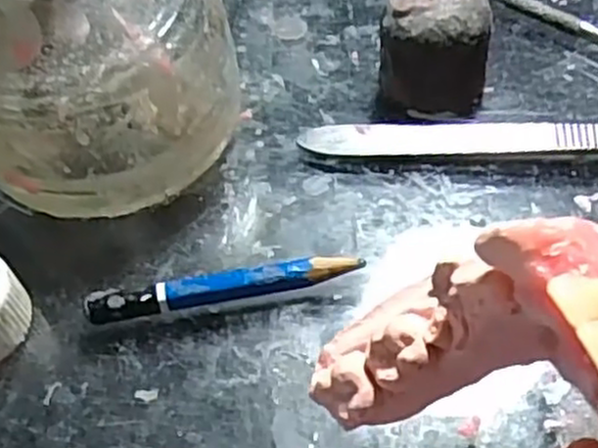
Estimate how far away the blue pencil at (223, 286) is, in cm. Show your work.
Edge pixels: (83, 309), (366, 263)
Physical size parallel to the image plane ≈ 7.0 cm
Size in the image = √((366 − 83)² + (309 − 263)²) = 287 px
Focal length ≈ 760 px
Distance from the camera = focal length × physical size ÷ size in the image = 760 × 7.0 ÷ 287 = 18.5 cm
